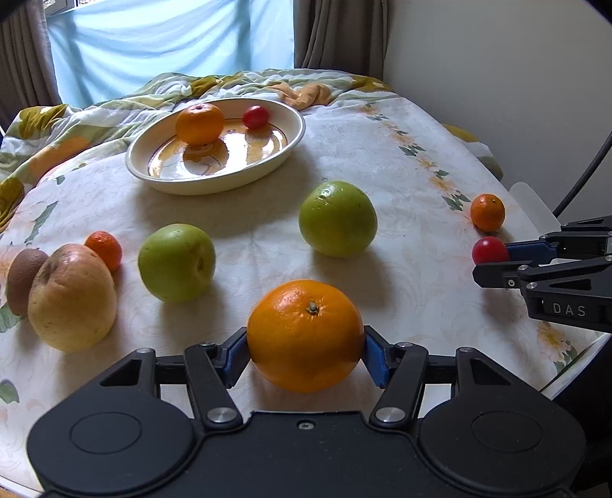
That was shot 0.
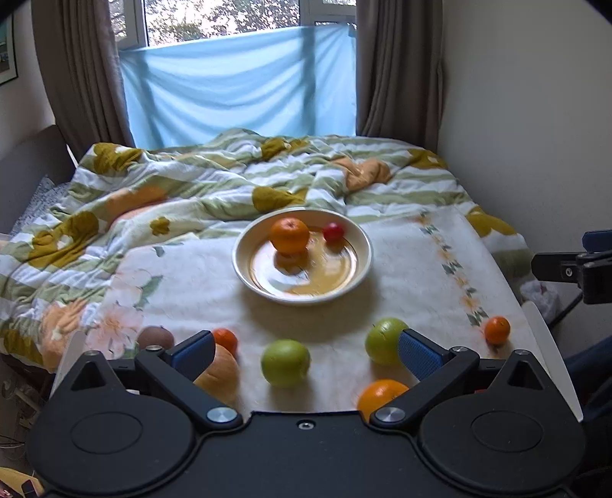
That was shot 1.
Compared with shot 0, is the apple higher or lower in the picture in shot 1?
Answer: lower
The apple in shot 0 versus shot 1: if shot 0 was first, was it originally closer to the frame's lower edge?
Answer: no
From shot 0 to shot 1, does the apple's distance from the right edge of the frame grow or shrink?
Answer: shrink
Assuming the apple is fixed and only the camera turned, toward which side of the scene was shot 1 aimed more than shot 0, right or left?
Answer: left
